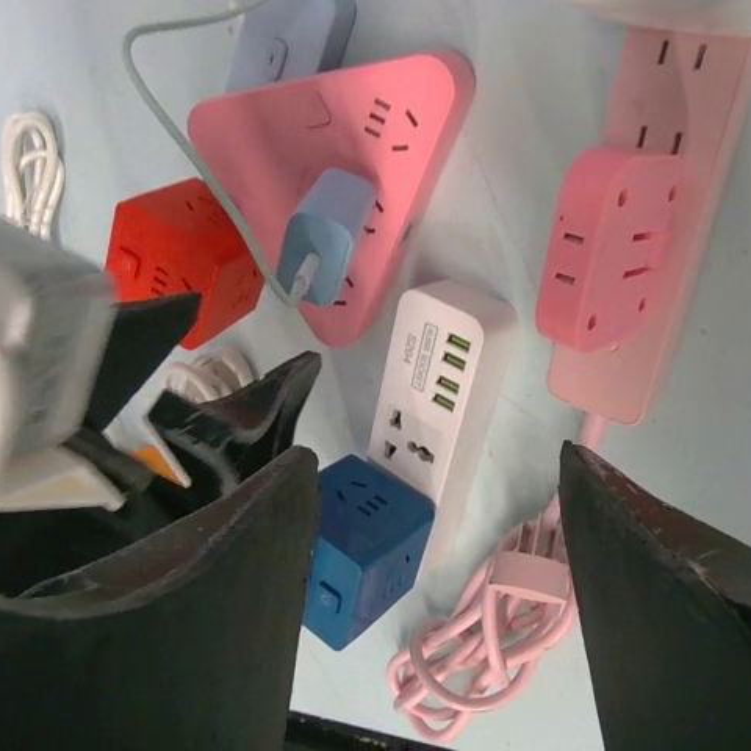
If a vertical line is drawn on the image halfway between the white USB charger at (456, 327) and the light blue plug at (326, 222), is the white USB charger to its right or left?
[A] left [B] right
B
If the white USB charger and the light blue plug swapped places, which one would move leftward in the picture, the white USB charger or the light blue plug?
[A] the white USB charger [B] the light blue plug
A
